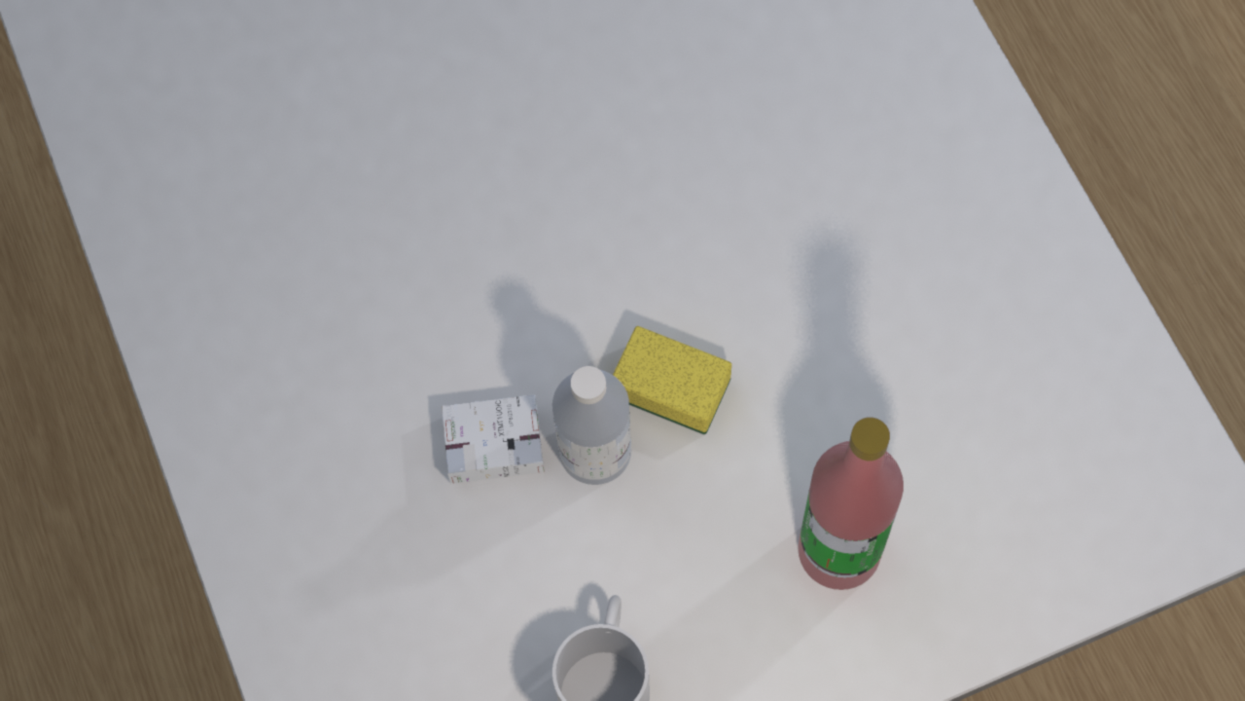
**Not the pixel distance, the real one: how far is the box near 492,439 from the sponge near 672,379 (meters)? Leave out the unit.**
0.18

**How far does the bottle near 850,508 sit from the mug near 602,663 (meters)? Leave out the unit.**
0.30

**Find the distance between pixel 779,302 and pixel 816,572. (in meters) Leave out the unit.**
0.28

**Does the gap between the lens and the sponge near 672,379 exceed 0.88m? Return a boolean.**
True

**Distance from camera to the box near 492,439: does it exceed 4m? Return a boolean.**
False

